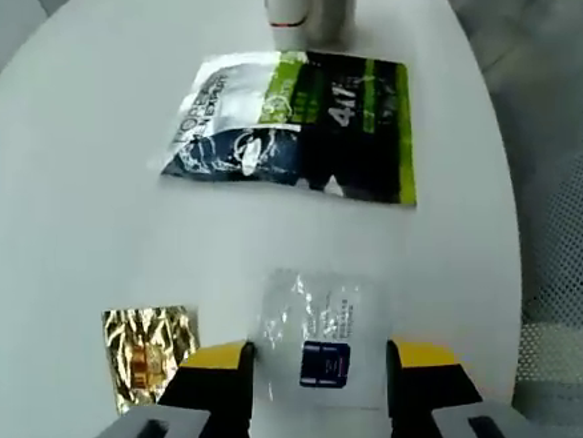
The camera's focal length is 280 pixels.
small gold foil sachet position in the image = (149, 354)
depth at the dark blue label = 119 millimetres
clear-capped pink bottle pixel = no clear-capped pink bottle in this image
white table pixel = (84, 161)
